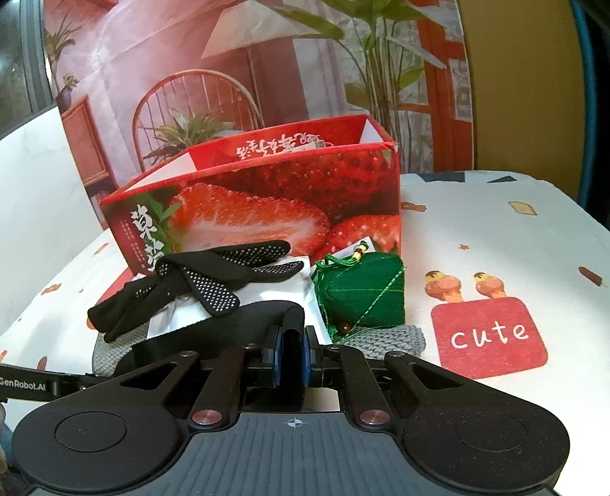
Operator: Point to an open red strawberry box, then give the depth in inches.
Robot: [267, 202], 9.7in
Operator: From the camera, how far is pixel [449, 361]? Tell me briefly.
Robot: Approximately 7.4in.
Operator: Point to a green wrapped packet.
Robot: [362, 294]
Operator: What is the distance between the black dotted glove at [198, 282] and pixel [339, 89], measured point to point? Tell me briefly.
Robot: approx 23.3in
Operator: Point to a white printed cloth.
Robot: [496, 237]
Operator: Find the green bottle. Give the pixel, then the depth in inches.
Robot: I don't see a green bottle.
